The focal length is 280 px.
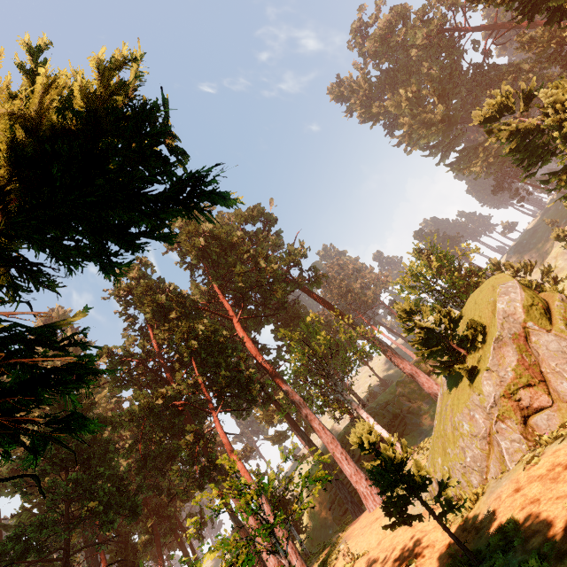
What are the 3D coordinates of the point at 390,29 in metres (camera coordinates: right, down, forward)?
(22.11, -52.57, 58.72)

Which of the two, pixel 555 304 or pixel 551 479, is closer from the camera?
pixel 551 479

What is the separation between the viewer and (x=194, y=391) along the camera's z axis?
23.0 m

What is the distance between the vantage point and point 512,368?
31.4ft

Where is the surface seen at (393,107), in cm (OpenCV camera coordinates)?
(2454, -3912, 6306)

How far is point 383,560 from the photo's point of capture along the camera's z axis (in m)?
10.5

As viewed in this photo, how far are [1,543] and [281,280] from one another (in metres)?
30.0

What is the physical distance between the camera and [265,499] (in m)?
17.1

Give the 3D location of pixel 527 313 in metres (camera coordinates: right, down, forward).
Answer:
(9.07, 1.10, 10.53)

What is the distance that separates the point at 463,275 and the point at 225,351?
1098 inches

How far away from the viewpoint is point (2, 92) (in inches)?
129

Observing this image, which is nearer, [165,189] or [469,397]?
[165,189]

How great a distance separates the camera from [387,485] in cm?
718

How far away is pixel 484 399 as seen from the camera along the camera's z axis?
32.8 ft

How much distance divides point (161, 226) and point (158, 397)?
21.7 m

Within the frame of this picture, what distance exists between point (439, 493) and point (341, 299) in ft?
194

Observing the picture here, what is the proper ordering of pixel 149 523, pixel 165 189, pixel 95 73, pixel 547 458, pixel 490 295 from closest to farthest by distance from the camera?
pixel 95 73
pixel 165 189
pixel 547 458
pixel 490 295
pixel 149 523

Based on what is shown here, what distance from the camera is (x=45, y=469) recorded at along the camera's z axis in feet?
64.7

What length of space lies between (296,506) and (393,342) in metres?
55.1

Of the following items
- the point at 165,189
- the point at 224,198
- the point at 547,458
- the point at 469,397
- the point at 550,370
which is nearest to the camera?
the point at 165,189

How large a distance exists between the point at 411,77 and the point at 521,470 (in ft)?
256

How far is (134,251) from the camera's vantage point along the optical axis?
3438 millimetres

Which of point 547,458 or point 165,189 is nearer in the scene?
point 165,189
